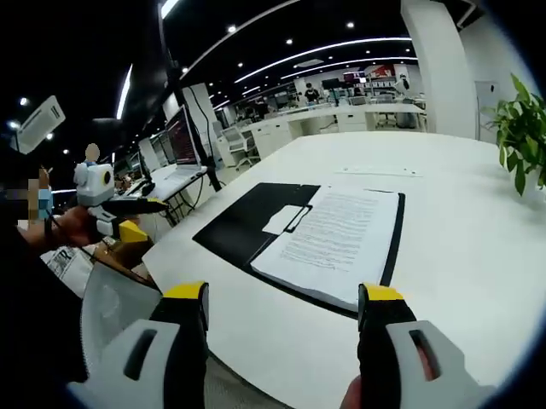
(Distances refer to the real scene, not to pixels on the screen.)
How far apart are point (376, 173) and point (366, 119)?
2.02m

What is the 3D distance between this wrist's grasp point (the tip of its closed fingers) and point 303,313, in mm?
134

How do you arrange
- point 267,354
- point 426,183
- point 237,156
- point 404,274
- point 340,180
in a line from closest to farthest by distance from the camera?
point 267,354 → point 404,274 → point 426,183 → point 340,180 → point 237,156

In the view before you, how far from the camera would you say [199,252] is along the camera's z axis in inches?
16.13

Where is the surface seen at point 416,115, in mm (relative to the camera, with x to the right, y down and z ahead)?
(3562, -2431, 3211)

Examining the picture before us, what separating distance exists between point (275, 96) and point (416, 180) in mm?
5694

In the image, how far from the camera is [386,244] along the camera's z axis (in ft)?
0.86

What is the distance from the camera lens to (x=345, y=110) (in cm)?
218.1

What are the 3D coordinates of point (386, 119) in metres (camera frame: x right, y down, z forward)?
(2.752, -2.293, 3.640)

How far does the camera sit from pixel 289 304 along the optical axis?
24.1 centimetres

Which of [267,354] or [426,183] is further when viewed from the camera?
[426,183]

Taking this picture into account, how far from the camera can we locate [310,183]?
1.800 ft

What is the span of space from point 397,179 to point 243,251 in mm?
450

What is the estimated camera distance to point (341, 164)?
2.002 ft

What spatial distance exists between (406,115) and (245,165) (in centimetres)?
424.8

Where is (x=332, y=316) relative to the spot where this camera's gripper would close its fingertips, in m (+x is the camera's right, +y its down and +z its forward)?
(0.067, 0.084, 0.080)

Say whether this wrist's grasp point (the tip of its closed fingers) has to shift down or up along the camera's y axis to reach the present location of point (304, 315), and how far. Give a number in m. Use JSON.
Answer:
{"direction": "down", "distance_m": 0.088}

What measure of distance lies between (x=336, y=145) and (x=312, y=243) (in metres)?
0.66

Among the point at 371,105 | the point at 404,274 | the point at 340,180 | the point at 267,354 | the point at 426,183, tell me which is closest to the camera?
the point at 267,354

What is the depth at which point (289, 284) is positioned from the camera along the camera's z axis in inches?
10.41

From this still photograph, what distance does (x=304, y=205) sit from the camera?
45.3 cm

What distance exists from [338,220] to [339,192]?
109 mm

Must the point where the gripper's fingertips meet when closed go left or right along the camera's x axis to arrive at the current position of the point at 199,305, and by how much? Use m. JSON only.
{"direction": "left", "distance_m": 0.062}

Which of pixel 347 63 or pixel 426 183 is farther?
pixel 347 63

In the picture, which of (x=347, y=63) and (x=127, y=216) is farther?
(x=347, y=63)

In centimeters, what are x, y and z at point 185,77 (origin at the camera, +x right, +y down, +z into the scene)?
(-234.6, -327.5, 313.1)

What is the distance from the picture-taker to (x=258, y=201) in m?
0.55
